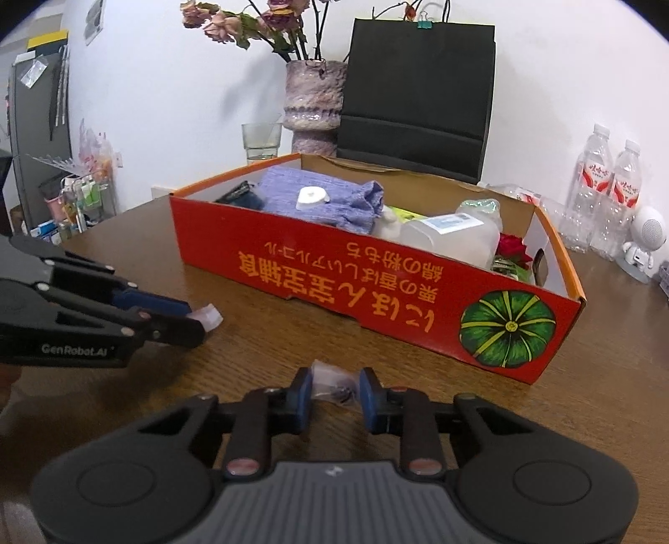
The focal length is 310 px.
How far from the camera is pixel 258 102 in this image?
2.251 ft

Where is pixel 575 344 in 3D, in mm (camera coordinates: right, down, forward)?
(213, 38, 216)

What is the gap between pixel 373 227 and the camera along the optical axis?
0.854 ft

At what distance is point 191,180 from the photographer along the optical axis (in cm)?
97.0

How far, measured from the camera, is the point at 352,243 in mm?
185

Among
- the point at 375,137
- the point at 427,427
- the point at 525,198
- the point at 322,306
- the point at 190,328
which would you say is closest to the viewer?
the point at 427,427

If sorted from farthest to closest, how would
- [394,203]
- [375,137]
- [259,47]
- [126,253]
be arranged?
[259,47]
[375,137]
[394,203]
[126,253]

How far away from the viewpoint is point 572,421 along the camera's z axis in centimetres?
15.3

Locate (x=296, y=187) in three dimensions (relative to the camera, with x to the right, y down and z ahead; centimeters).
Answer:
(-4.0, -11.4, 29.3)

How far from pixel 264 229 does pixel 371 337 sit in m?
0.106

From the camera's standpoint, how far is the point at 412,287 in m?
0.183

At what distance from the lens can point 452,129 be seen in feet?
1.347

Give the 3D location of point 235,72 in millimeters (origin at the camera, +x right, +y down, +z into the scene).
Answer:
(-285, -645, 666)

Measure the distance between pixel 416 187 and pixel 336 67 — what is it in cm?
33.7

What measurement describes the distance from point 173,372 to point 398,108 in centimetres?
49.6

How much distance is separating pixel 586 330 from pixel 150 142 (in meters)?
1.450

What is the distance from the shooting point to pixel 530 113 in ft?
1.337

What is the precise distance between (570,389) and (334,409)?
0.574 feet

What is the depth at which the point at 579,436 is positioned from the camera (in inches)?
5.61

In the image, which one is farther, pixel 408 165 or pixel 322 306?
pixel 408 165

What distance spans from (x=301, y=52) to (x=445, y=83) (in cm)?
27.9

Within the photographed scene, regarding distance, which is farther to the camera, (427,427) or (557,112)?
(557,112)

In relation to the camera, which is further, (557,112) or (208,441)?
(557,112)
